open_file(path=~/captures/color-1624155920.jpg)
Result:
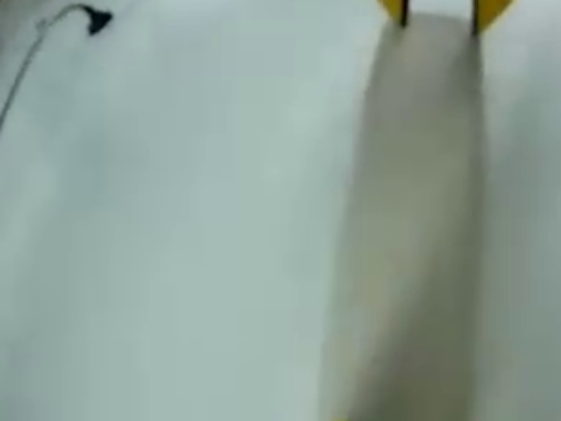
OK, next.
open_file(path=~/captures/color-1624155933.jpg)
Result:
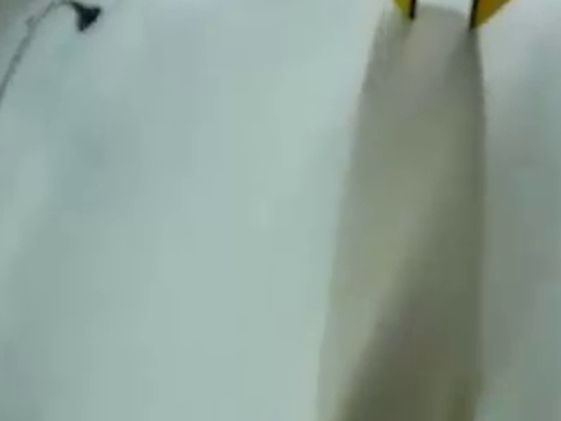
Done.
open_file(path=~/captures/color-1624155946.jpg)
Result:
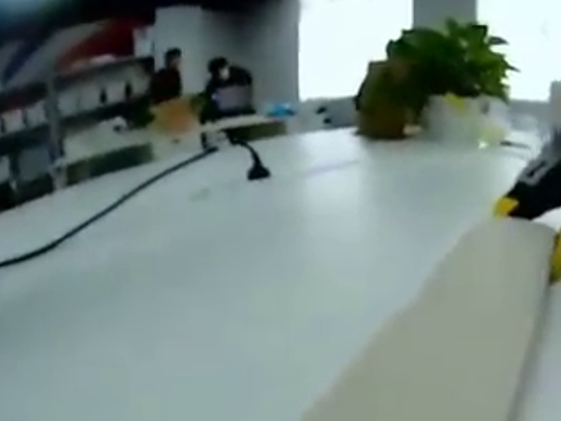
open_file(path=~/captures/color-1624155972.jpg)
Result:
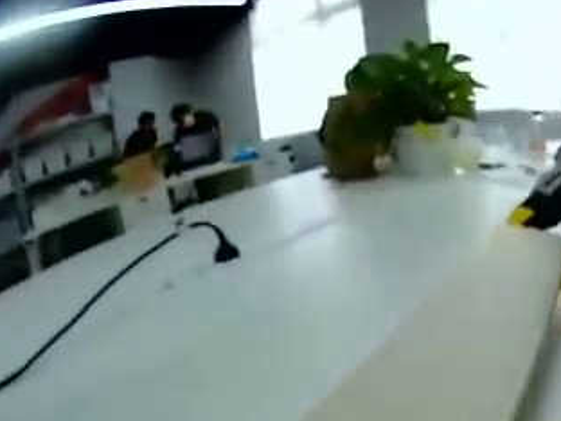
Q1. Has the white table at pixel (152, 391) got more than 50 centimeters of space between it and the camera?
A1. No

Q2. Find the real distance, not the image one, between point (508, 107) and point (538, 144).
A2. 137.8 centimeters

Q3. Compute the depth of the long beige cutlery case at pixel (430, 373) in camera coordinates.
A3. 10.6 centimeters

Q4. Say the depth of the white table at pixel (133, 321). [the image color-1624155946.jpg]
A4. 22.0 centimeters

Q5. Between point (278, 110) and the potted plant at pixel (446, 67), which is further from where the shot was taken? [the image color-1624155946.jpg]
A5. Point (278, 110)

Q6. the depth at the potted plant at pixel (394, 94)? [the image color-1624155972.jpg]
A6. 91.3 centimeters

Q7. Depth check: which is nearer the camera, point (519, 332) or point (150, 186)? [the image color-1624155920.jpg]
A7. Point (519, 332)

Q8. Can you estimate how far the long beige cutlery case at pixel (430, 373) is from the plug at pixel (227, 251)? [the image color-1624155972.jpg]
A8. 41.6 centimeters

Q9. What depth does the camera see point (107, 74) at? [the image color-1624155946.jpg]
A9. 423.7 centimeters

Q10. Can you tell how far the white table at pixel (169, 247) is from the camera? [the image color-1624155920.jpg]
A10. 21.0 centimeters

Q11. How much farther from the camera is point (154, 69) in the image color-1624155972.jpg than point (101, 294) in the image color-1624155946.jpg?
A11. 446.8 centimeters

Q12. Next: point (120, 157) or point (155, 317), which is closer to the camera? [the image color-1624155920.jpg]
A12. Point (155, 317)

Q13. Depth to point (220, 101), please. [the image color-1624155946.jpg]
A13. 349.1 centimeters

